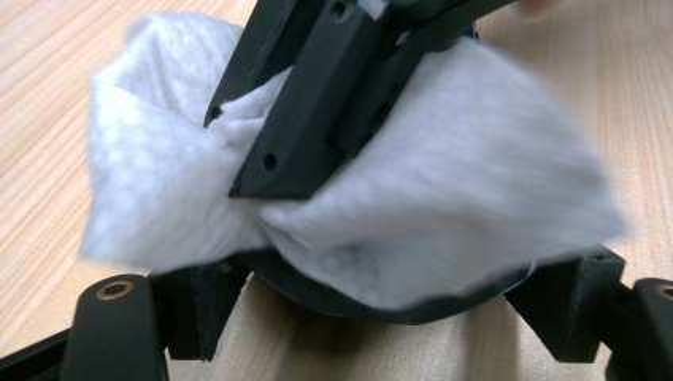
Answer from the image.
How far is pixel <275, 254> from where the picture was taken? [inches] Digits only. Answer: 3.0
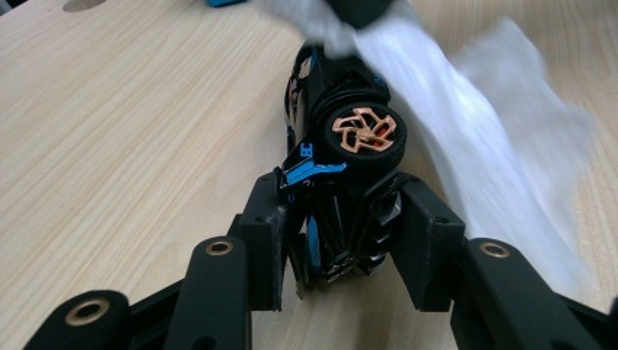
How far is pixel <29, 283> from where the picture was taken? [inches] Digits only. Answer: 5.5
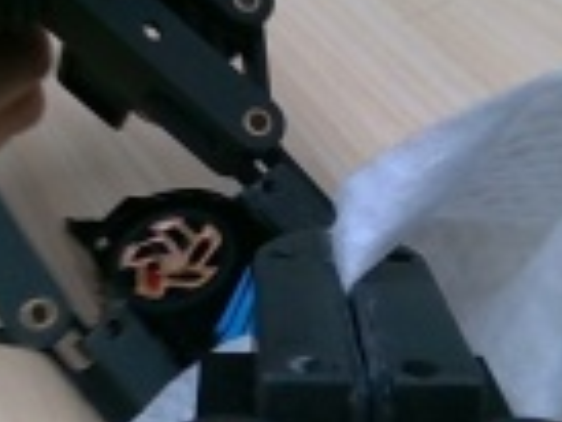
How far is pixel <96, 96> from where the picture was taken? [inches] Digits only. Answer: 7.3
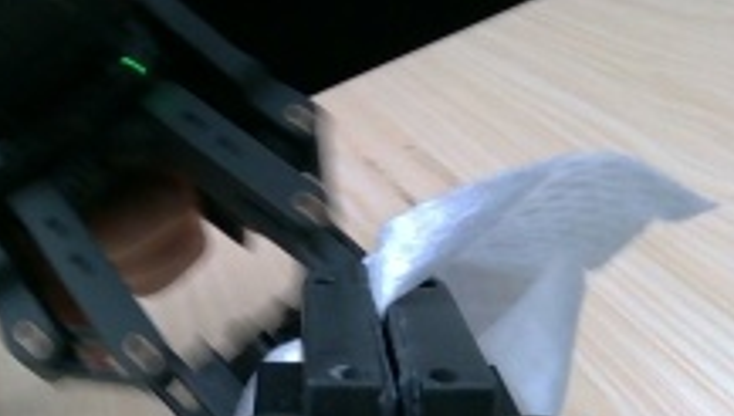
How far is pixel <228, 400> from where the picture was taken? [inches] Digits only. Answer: 5.4
